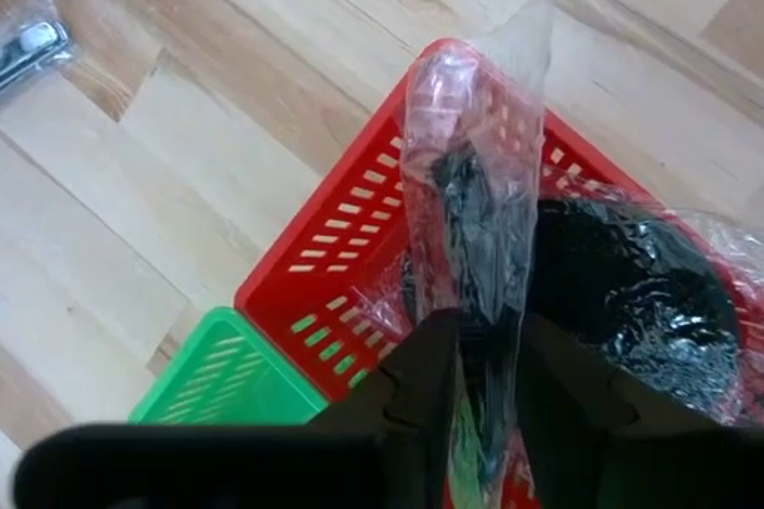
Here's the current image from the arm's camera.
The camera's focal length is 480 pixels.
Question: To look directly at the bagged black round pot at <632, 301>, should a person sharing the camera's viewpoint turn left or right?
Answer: Right

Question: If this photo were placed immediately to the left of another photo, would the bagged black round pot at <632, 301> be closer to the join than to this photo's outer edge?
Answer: Yes

